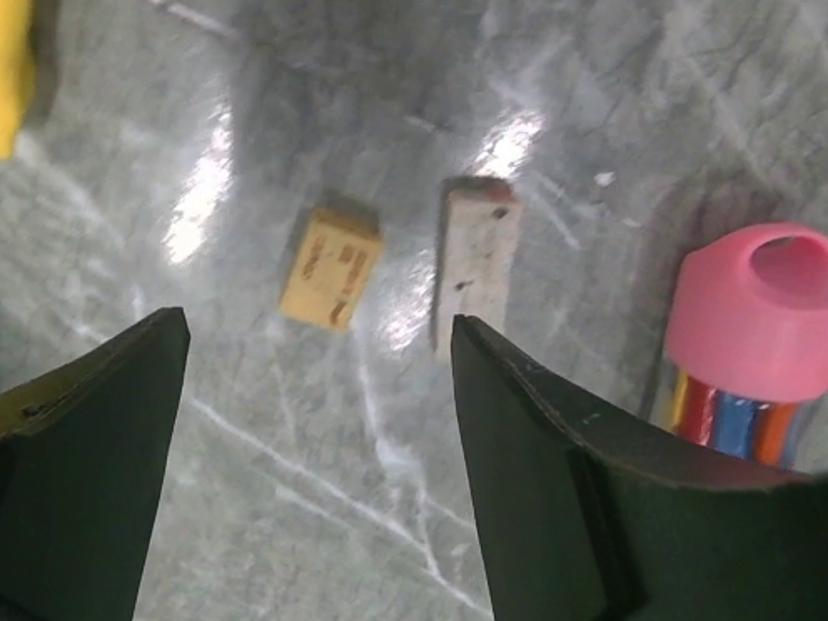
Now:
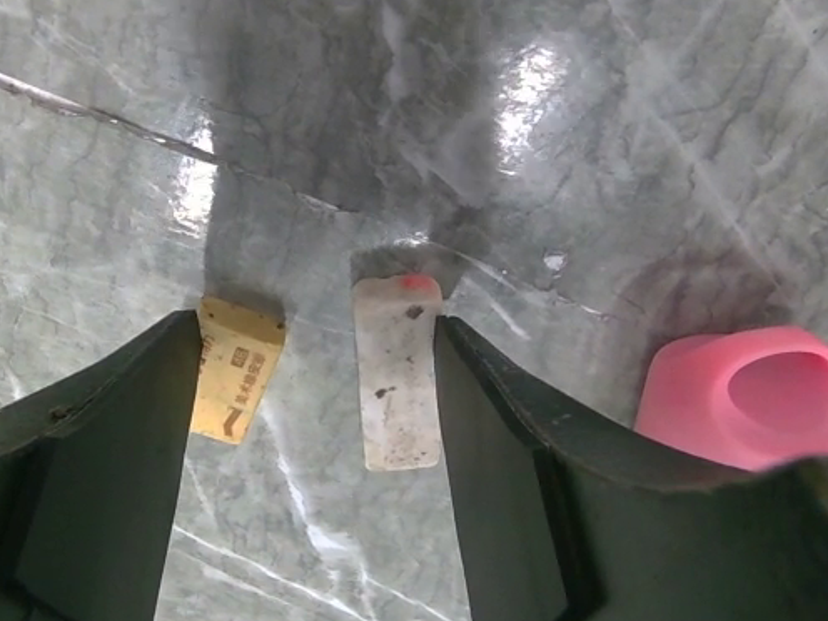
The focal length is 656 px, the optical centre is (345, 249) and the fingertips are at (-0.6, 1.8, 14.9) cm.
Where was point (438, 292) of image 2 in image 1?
[516, 199]
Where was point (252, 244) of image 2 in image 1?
[362, 159]
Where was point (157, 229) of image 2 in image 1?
[285, 144]
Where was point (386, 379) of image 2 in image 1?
[466, 274]
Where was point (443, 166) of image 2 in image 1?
[521, 93]
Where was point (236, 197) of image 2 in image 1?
[354, 117]
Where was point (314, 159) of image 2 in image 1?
[421, 85]
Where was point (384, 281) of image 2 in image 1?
[469, 190]
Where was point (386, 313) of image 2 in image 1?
[478, 211]
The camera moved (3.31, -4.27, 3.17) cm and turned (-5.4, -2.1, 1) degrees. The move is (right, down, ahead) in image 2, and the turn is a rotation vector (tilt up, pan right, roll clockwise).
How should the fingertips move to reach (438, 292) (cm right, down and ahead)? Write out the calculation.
In image 1: (516, 199)
Lens distortion: small
Without the rotation = (516, 199) rotated by (5.4, 2.1, -1) degrees = (543, 132)
Shift in y = 132 - 292 = -160 px
Pixels from centre = 132 - 249 = -117 px
Depth = (focal length * move down - pixels from centre * move ahead) / shift = (656 * (-4.27) - (-117) * 3.17) / (-160) = (-2801.12 - (-370.89)) / (-160) = -2430.23 / (-160) = 15.2 cm
Right of the camera = (x - centre x) * depth / focal length = (438 - 345) * 15.2 / 656 = 2.2 cm
Down from the camera = (y - centre y) * depth / focal length = (292 - 249) * 15.2 / 656 = 1.0 cm
From the fingertips = (right, down, depth) - fingertips = (2.2, 1.0, 15.2) - (-0.6, 1.8, 14.9) = (2.8, -0.8, 0.3) cm
Would the fingertips close on that exact spot? maybe
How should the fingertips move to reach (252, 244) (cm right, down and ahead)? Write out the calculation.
In image 1: (362, 159)
Lens distortion: small
Without the rotation = (362, 159) rotated by (5.4, 2.1, -1) degrees = (384, 94)
Shift in y = 94 - 244 = -150 px
Pixels from centre = 94 - 249 = -155 px
Depth = (focal length * move down - pixels from centre * move ahead) / shift = (656 * (-4.27) - (-155) * 3.17) / (-150) = (-2801.12 - (-491.35)) / (-150) = -2309.77 / (-150) = 15.4 cm
Right of the camera = (x - centre x) * depth / focal length = (252 - 345) * 15.4 / 656 = -2.2 cm
Down from the camera = (y - centre y) * depth / focal length = (244 - 249) * 15.4 / 656 = -0.1 cm
From the fingertips = (right, down, depth) - fingertips = (-2.2, -0.1, 15.4) - (-0.6, 1.8, 14.9) = (-1.6, -1.9, 0.5) cm
Would the fingertips close on that exact spot? no
